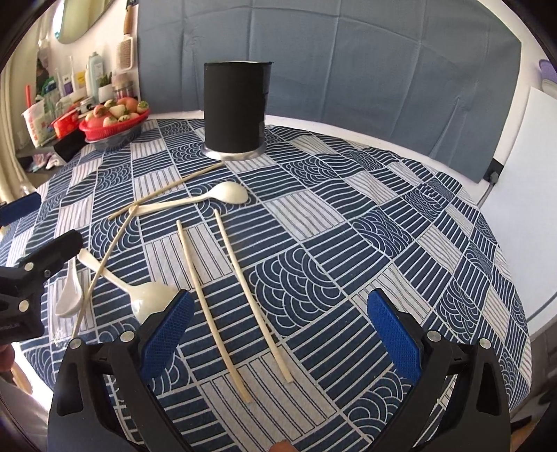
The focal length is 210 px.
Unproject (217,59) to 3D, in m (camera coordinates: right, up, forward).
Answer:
(-0.155, 0.442, 0.401)

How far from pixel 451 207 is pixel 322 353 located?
0.395 meters

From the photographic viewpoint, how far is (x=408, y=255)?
22.4 centimetres

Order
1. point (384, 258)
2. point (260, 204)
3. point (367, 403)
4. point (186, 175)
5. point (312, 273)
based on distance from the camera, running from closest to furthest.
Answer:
point (367, 403) < point (312, 273) < point (384, 258) < point (260, 204) < point (186, 175)

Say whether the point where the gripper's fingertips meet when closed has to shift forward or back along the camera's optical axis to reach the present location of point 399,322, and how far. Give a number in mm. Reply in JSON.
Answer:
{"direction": "back", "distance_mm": 55}

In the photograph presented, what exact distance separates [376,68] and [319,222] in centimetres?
43.4

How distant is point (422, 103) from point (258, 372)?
2.068 feet

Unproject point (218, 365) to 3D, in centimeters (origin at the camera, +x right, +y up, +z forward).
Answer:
(-4.3, -9.8, 12.9)

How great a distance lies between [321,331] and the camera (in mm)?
158

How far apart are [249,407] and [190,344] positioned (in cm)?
6.4

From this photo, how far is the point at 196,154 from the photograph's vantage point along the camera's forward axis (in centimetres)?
33.4

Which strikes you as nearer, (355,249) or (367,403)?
(367,403)

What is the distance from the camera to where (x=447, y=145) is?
0.435m

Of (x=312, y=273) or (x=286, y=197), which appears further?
(x=286, y=197)

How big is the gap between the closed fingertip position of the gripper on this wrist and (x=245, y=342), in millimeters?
56

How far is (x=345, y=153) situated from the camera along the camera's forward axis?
398 millimetres

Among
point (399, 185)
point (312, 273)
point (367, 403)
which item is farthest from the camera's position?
point (399, 185)

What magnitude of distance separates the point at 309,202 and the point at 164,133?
0.375 m

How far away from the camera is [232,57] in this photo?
397 mm

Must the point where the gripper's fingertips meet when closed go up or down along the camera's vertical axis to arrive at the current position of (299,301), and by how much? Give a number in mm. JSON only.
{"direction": "down", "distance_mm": 23}

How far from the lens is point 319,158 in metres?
0.354

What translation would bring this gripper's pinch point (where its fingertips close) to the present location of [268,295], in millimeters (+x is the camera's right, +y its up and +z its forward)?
(-9, -18, 47)

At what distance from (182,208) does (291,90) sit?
412 mm

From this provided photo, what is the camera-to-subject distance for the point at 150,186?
0.262 metres

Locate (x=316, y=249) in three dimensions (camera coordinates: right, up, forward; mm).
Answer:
(40, -19, 217)

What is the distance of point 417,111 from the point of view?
0.404 m

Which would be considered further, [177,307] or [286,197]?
[286,197]
